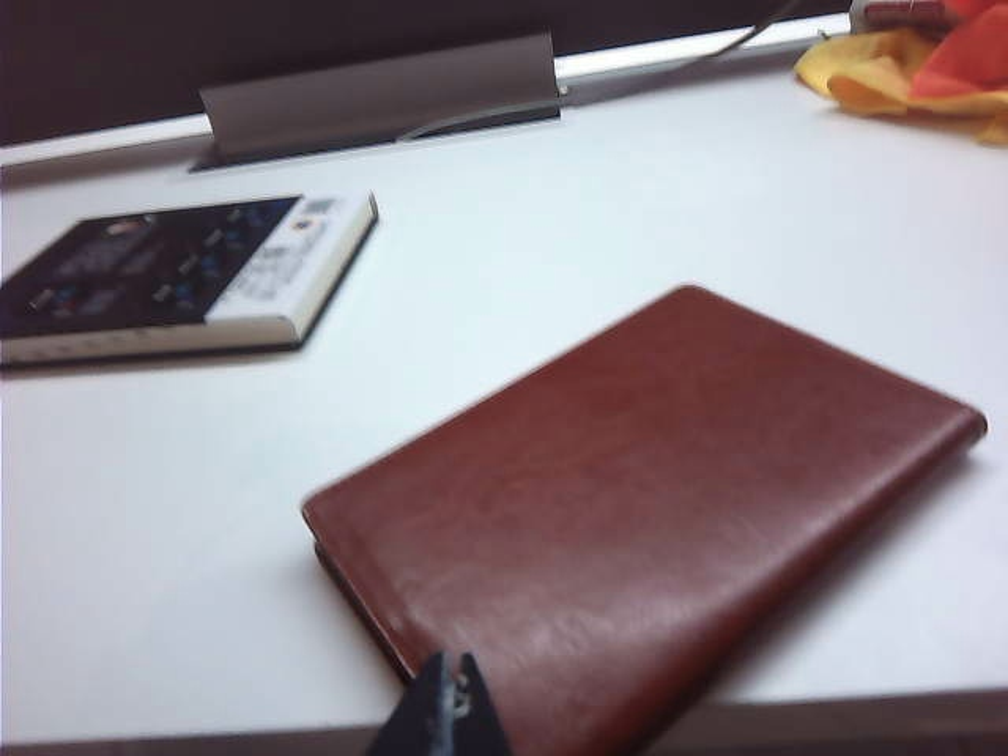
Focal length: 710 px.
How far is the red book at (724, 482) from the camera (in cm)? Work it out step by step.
Real size ≈ 21.6 cm
Opposite edges: (396, 669), (906, 379)
Size in the image = √((906 - 396)² + (669 - 379)²) = 587 px
Depth = focal length × real size / size in the image = 710 × 21.6 / 587 = 26.1 cm
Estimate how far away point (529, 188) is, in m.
0.546
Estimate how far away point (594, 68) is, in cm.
77.2
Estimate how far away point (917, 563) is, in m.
0.239
